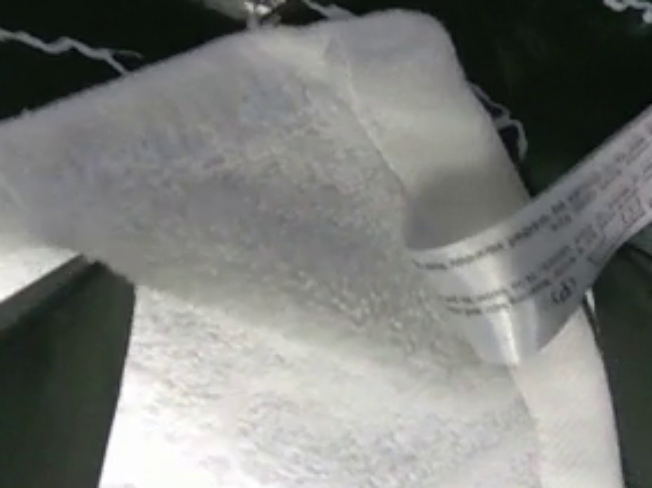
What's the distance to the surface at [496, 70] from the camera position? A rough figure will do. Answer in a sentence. In camera coordinates, the surface at [496, 70] has a depth of 12 centimeters.
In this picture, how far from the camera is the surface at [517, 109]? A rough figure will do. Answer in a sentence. From the lens, the surface at [517, 109] is about 13 centimeters away.
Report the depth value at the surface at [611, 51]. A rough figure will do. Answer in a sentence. The surface at [611, 51] lies at roughly 12 centimeters from the camera.
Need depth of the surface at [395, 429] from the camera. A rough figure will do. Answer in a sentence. Judging by eye, the surface at [395, 429] is 18 centimeters from the camera.
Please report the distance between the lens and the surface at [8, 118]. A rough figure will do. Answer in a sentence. The z-distance from the camera to the surface at [8, 118] is 14 centimeters.
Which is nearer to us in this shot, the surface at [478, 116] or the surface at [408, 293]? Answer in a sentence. Of the two, the surface at [478, 116] and the surface at [408, 293], the one nearest the camera is the surface at [478, 116].
